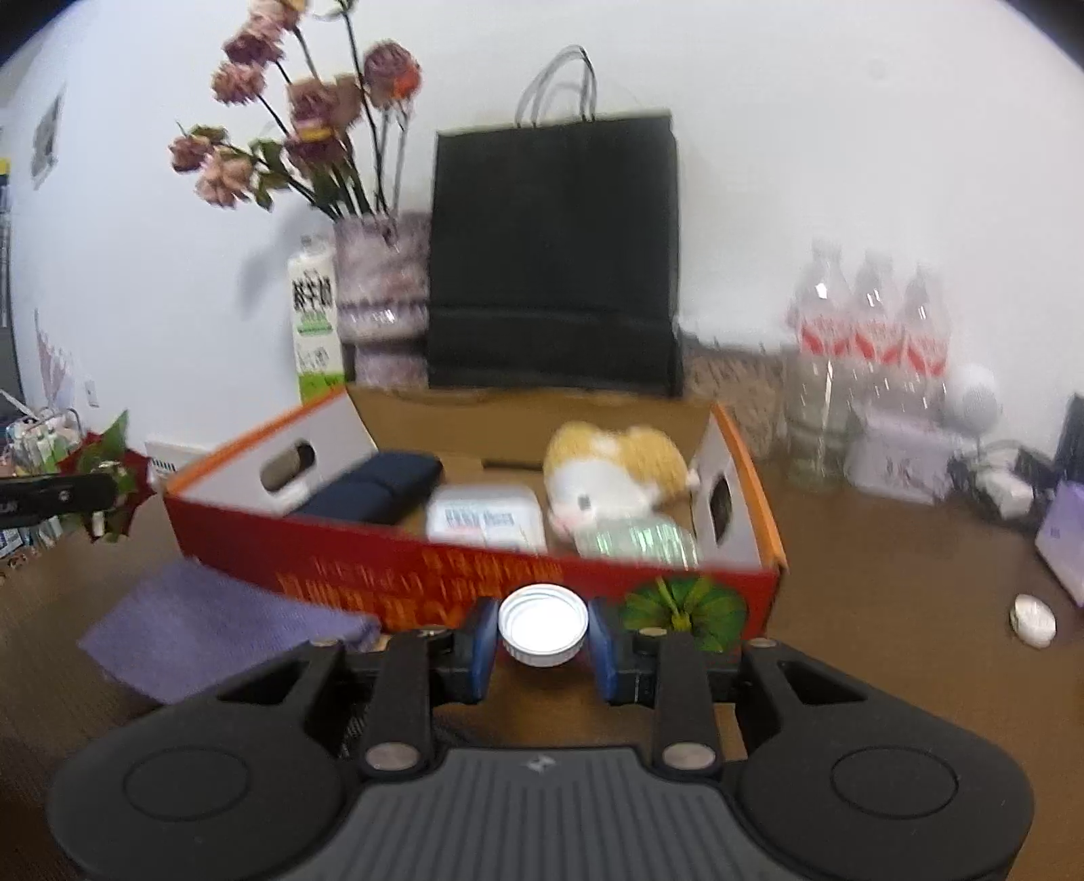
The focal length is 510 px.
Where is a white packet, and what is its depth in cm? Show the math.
Pixel: (485, 519)
Edge pixels: (426, 507), (543, 521)
Size in pixels = √((543 − 426)² + (521 − 507)²) = 118 px
True size ≈ 6.6 cm
Depth = focal length × true size ÷ size in pixels = 510 × 6.6 ÷ 118 = 28.5 cm
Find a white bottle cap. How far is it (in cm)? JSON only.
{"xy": [544, 625], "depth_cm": 13.2}
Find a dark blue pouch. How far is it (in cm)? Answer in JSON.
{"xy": [380, 485], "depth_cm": 34.5}
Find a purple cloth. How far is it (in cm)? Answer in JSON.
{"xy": [204, 631], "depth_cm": 20.2}
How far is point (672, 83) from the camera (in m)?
0.415
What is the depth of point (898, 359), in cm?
42.2
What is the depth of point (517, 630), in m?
0.131
